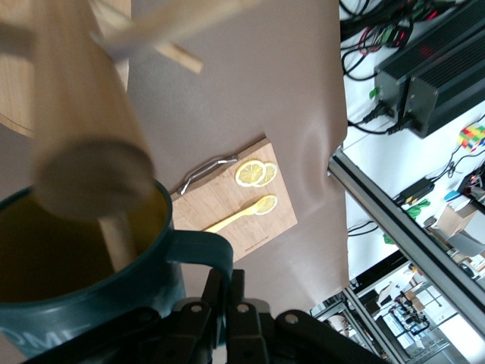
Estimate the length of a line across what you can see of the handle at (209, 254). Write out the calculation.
True size ~ 3.0 cm
Edges: (173, 239), (232, 265)
Size in the image = sqrt((232 - 173)**2 + (265 - 239)**2) = 64 px
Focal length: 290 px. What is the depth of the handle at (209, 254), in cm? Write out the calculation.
Distance = focal length * true size / size in the image = 290 * 3.0 / 64 = 13.6 cm
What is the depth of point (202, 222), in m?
0.568
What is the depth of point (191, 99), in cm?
39.2
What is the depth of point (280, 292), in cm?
115.5
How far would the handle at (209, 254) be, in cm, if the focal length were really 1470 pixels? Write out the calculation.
Distance = focal length * true size / size in the image = 1470 * 3.0 / 64 = 68.9 cm
